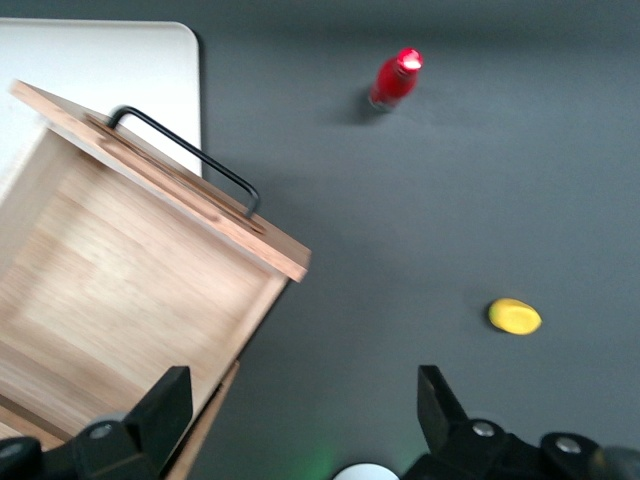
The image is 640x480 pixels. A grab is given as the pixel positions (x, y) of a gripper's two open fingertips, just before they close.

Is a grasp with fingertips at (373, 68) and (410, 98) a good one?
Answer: No

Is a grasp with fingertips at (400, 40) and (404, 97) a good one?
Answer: Yes

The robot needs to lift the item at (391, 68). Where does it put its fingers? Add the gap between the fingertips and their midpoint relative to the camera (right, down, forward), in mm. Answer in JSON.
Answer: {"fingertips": [[383, 56], [418, 87]], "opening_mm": 57, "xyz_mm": [94, -206, 468]}

